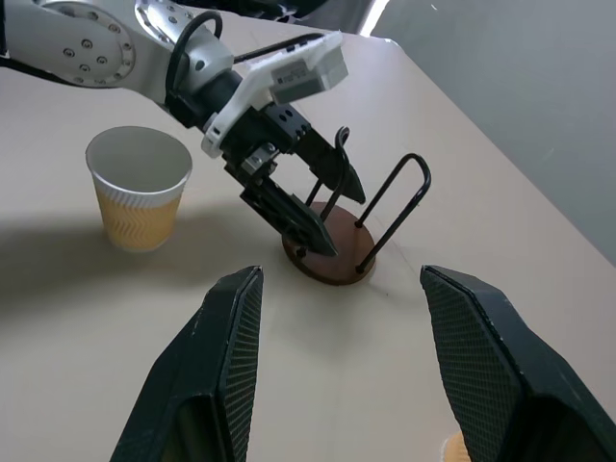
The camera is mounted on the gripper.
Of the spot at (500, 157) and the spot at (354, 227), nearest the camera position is the spot at (354, 227).
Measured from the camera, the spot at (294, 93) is 244 mm away.
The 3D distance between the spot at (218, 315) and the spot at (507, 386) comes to 53 mm.
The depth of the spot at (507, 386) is 63 mm.
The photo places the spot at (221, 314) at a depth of 75 mm.
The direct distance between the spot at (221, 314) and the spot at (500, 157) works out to 771 mm.
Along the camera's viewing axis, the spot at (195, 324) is 73 mm out.
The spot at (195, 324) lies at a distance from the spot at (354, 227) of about 373 mm.
